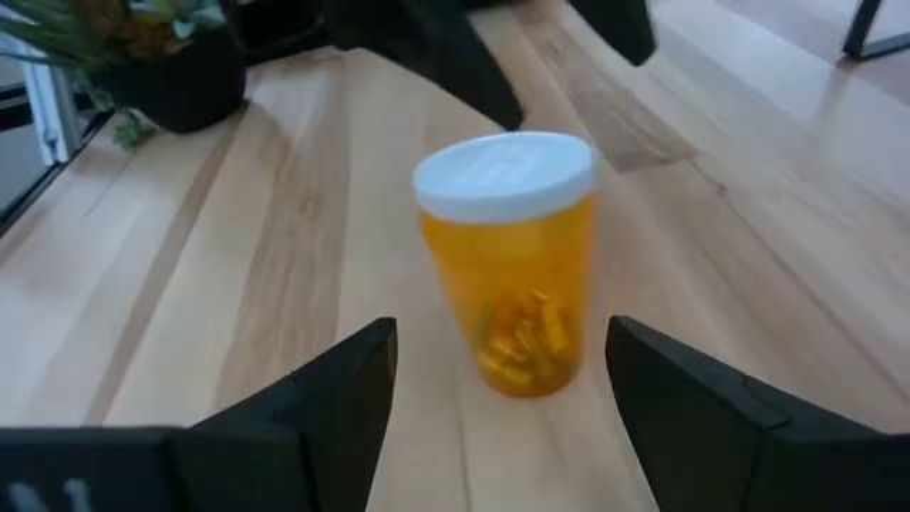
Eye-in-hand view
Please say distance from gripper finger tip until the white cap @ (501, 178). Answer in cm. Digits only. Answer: 3.7
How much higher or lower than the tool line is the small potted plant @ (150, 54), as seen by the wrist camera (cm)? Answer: up: 7.6
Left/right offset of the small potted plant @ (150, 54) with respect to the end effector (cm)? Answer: left: 21.2
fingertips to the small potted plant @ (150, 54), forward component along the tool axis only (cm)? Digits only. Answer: 22.6
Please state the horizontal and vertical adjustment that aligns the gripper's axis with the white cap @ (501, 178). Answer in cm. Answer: left: 0.1; up: 3.5
